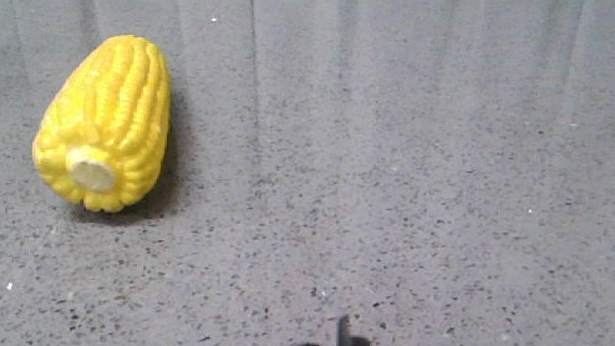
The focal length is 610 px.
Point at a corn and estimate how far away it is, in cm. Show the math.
Pixel: (106, 122)
Edges: (53, 99), (166, 144)
Apparent size = √((166 − 53)² + (144 − 99)²) = 122 px
Physical size ≈ 5.1 cm
Depth = focal length × physical size ÷ apparent size = 610 × 5.1 ÷ 122 = 25.5 cm
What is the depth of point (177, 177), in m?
0.304
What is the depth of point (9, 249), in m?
0.250
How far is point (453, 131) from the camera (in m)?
0.362
